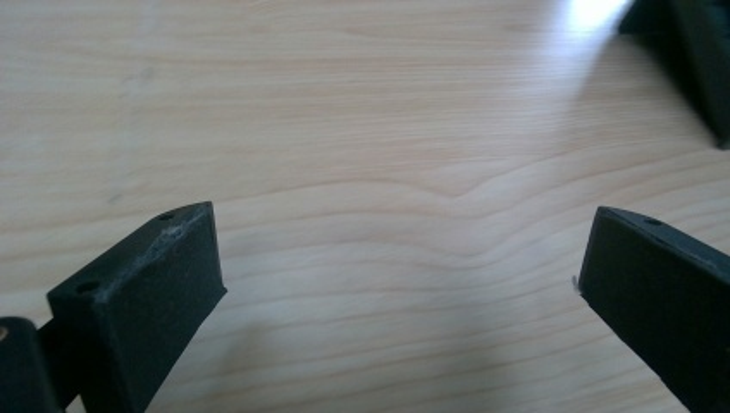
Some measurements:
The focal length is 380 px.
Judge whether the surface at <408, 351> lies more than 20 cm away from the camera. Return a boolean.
false
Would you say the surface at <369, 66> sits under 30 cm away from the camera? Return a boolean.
true
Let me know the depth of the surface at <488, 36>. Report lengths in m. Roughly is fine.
The surface at <488, 36> sits about 0.20 m away.
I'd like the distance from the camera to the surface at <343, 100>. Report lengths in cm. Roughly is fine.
I'd say 17 cm.
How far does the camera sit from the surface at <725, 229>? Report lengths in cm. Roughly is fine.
Maybe 14 cm.
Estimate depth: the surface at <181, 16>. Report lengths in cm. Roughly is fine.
It's 19 cm away.
